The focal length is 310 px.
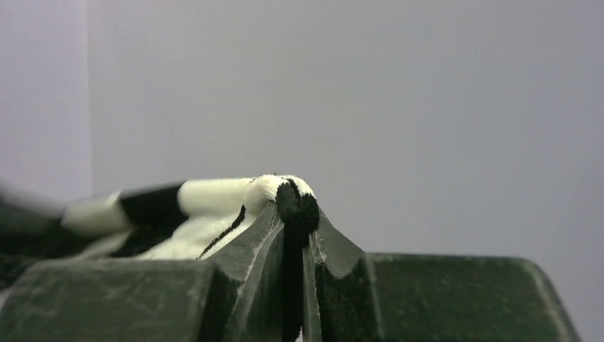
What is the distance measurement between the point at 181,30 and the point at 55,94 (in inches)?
13.04

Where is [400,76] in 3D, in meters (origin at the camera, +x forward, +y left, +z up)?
(0.512, -0.168, 0.156)

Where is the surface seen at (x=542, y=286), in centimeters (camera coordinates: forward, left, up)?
(3.3, -2.6, -1.2)

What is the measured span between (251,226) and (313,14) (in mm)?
523

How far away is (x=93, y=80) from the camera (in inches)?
28.30

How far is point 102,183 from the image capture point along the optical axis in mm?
760

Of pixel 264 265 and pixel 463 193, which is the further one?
pixel 463 193

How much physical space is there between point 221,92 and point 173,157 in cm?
18.6

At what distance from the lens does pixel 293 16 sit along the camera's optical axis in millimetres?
549

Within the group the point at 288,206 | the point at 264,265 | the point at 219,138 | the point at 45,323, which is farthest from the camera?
the point at 219,138

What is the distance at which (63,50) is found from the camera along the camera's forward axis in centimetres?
67.3

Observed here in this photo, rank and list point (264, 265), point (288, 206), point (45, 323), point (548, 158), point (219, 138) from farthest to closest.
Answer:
point (219, 138)
point (548, 158)
point (288, 206)
point (264, 265)
point (45, 323)

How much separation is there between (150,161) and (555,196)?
767 mm

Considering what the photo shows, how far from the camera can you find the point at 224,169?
2.105 ft

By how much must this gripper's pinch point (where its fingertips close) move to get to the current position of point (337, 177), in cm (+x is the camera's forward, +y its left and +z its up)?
(41.9, -7.2, 0.5)

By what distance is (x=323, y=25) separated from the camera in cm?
53.6

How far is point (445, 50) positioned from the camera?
1.594 ft

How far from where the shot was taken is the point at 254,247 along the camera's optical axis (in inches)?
3.44

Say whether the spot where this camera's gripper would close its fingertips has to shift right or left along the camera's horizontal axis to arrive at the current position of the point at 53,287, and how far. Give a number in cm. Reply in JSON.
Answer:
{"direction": "left", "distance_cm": 2.3}

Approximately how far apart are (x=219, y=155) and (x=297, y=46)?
265 mm

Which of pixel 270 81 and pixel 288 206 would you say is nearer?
pixel 288 206

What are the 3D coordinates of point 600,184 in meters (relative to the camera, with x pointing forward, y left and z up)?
(0.441, -0.433, -0.020)

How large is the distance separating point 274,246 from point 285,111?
0.508 meters

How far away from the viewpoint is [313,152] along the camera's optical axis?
1.891ft

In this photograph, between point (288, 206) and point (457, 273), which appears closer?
point (457, 273)

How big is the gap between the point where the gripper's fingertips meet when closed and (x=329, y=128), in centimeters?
42.5

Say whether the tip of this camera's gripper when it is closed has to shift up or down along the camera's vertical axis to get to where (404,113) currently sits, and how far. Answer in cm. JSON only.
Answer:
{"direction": "up", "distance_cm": 11.4}
